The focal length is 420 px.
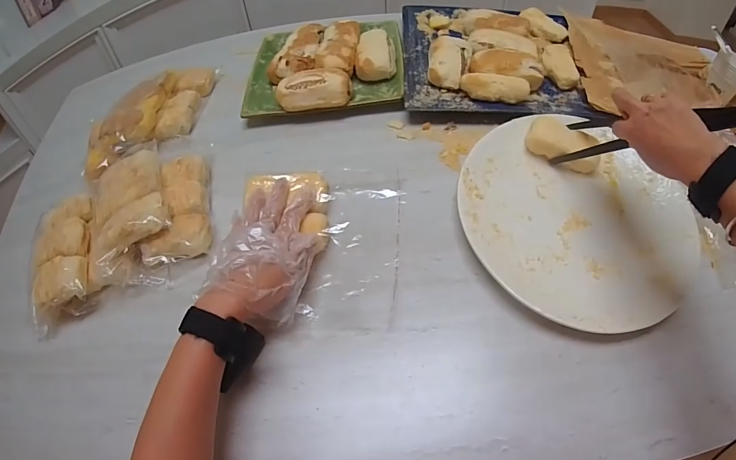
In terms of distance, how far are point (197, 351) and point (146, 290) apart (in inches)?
7.95

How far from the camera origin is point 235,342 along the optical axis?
342 mm

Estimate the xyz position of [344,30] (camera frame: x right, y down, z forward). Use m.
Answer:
(-0.048, -0.317, 0.611)

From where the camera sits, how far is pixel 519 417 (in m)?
0.34

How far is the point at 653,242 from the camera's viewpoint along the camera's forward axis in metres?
0.42

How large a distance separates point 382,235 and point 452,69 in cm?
27.4

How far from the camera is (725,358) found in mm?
340

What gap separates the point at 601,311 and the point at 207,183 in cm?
49.3

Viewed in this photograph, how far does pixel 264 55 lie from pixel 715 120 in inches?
25.61

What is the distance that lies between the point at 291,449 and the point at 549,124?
1.564 feet

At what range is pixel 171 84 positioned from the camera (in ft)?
2.03

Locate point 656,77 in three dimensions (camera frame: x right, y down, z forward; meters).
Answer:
(0.507, -0.310, 0.605)

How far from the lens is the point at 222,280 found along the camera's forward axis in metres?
0.35

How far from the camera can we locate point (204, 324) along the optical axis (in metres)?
0.33

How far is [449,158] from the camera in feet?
1.71

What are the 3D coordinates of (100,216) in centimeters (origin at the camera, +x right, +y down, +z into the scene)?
(-33.6, -3.2, 44.8)

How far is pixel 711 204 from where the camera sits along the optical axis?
23.6 cm

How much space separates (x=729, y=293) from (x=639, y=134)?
274mm
